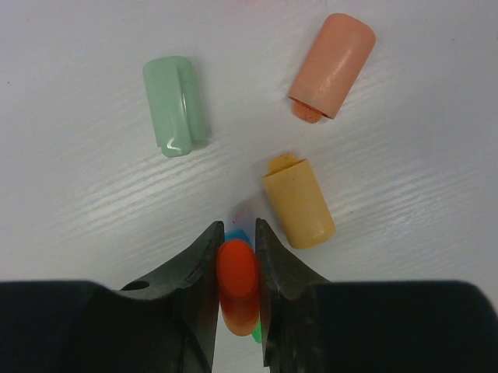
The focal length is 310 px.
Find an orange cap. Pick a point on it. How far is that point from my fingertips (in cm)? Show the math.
Where the fingertips would meet: at (239, 228), depth ≈ 14.9 cm
Orange cap: at (345, 42), depth ≈ 12.9 cm
Forward = object depth - fingertip depth = 12.9 - 14.9 = -2.0 cm
Right of the fingertips ≈ 4.5 cm
Down from the fingertips ≈ -8.1 cm
Total distance = √(forward² + right² + down²) = √((-2.0)² + 4.5² + (-8.1)²) = 9.5 cm
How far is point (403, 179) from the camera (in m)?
0.15
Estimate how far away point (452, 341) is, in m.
0.03
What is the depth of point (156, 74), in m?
0.14
